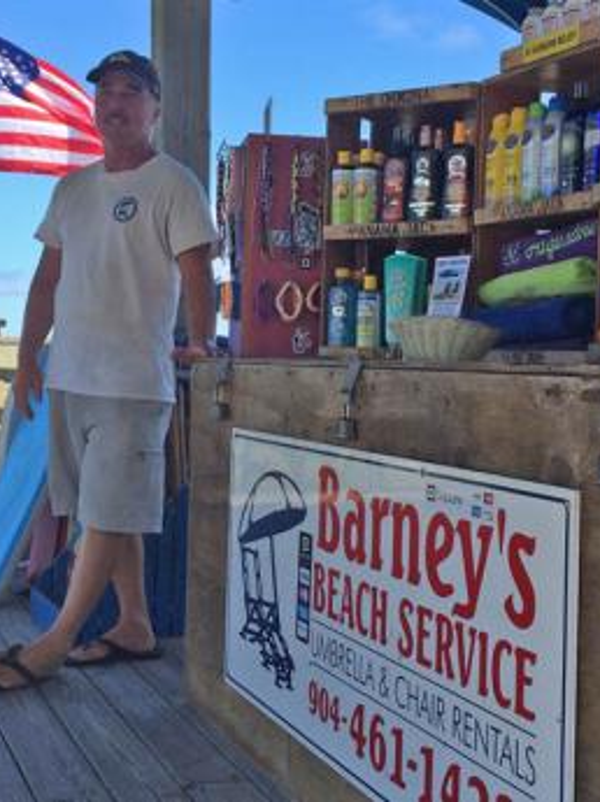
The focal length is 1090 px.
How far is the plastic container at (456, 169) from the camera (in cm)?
256.1
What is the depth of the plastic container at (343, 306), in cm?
275.8
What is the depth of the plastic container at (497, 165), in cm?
247.5
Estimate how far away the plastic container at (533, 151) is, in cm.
236.9
